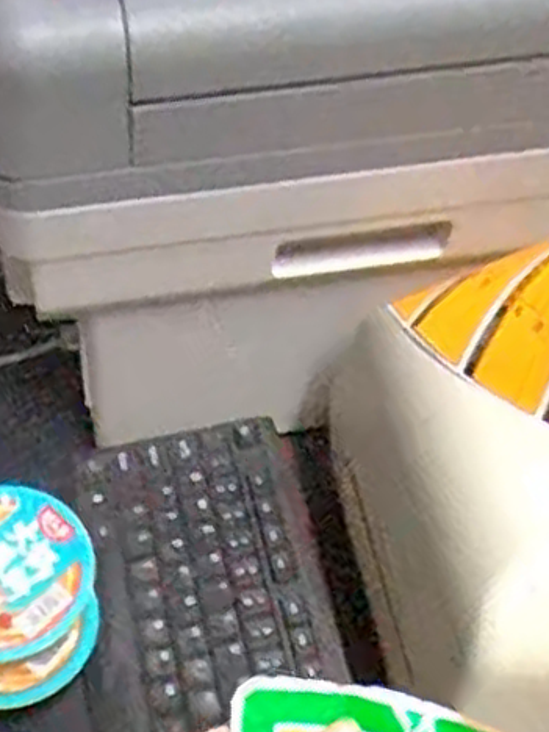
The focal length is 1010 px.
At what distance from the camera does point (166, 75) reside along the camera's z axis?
0.412 meters

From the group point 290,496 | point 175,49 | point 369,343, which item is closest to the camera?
point 175,49

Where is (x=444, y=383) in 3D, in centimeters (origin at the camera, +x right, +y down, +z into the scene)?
(7.4, 0.9, 46.3)

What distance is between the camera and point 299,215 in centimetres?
48.9

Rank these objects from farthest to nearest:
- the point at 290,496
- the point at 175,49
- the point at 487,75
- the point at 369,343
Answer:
the point at 290,496, the point at 369,343, the point at 487,75, the point at 175,49

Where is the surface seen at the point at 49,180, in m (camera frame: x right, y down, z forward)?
(-0.098, -0.080, 0.438)

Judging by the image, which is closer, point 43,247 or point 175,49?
point 175,49

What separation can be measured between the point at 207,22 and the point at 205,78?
21mm

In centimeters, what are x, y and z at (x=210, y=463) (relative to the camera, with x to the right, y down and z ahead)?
(-3.9, 5.9, 60.5)

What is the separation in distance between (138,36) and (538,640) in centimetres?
28.4

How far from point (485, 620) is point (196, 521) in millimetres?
215

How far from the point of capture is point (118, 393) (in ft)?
1.913

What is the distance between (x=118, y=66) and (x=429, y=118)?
14.4cm

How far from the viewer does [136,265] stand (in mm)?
489

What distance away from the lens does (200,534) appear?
576 mm

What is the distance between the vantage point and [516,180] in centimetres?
50.4

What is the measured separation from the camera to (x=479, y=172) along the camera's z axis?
0.493m

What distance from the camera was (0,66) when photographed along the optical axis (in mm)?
401

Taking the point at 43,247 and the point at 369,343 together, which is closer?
the point at 43,247

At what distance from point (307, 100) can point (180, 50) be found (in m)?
0.062

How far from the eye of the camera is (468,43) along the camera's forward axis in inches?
17.84

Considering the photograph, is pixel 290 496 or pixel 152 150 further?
pixel 290 496

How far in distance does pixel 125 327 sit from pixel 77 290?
2.17 inches
